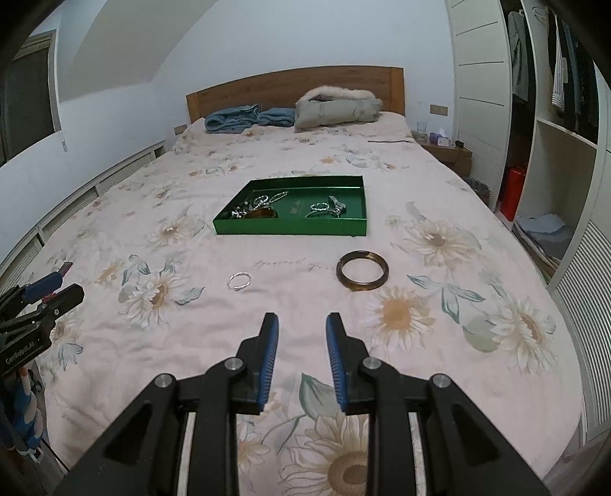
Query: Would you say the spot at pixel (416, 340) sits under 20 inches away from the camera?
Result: yep
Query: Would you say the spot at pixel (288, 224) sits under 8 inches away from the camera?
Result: nope
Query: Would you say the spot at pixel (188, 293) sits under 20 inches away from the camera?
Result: yep
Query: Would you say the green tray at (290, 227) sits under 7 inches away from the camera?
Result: nope
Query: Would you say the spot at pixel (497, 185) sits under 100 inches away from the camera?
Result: yep
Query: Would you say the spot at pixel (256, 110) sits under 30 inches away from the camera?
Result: nope
